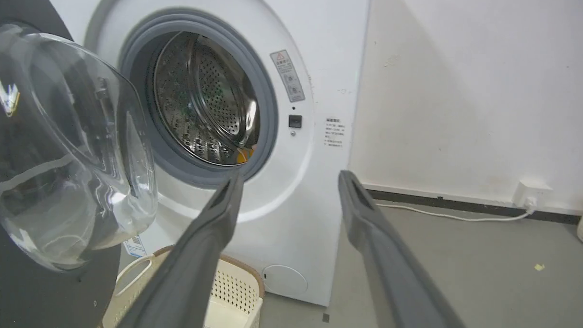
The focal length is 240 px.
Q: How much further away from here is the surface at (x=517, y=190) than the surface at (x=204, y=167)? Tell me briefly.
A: Around 31.9 cm deeper.
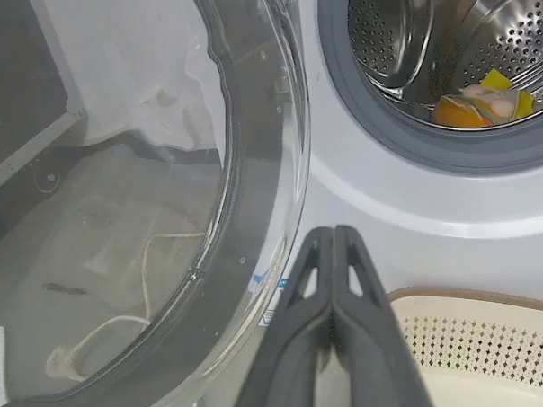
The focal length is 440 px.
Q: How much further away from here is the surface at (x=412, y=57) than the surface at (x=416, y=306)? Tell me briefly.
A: Around 21.9 cm deeper.
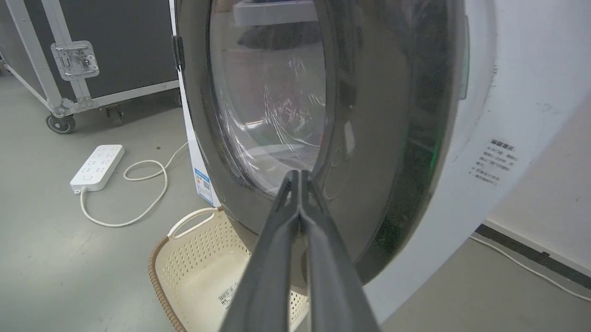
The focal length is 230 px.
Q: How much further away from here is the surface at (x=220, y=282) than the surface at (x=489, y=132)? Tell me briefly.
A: Around 32.5 cm deeper.
